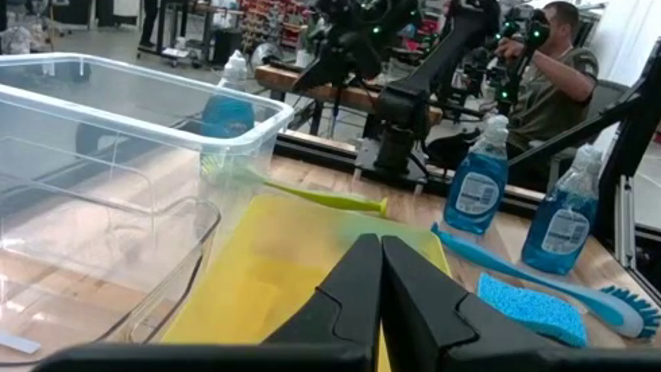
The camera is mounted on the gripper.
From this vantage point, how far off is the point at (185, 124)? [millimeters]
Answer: It's roughly 482 mm from the lens.
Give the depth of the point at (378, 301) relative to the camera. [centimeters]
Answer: 7.3 cm, roughly.
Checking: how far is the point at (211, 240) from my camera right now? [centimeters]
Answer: Estimated at 38.3 cm.
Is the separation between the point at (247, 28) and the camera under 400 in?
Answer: Yes
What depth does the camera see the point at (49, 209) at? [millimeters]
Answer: It's roughly 368 mm from the lens.
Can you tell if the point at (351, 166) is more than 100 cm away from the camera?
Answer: No
